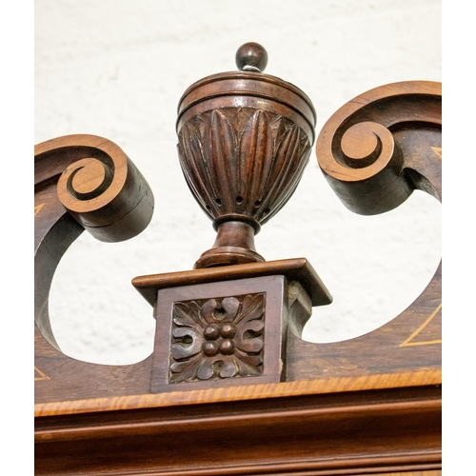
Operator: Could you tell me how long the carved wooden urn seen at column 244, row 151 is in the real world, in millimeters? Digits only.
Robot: 178
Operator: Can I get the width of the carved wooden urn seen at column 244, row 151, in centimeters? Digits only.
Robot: 10.4
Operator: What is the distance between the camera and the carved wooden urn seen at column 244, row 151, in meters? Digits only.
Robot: 1.235
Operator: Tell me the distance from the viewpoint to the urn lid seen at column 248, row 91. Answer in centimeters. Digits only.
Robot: 124.7
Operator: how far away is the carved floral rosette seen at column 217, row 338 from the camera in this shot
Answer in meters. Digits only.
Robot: 1.179
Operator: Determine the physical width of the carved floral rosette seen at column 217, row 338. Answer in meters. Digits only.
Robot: 0.078
